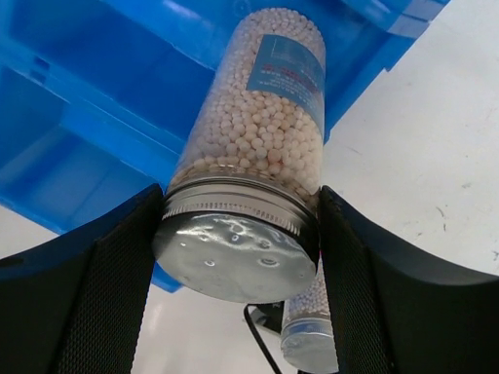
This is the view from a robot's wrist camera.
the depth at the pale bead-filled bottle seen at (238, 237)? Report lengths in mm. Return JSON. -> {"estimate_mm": 117}
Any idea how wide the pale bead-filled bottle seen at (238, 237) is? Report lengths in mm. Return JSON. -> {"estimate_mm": 53}
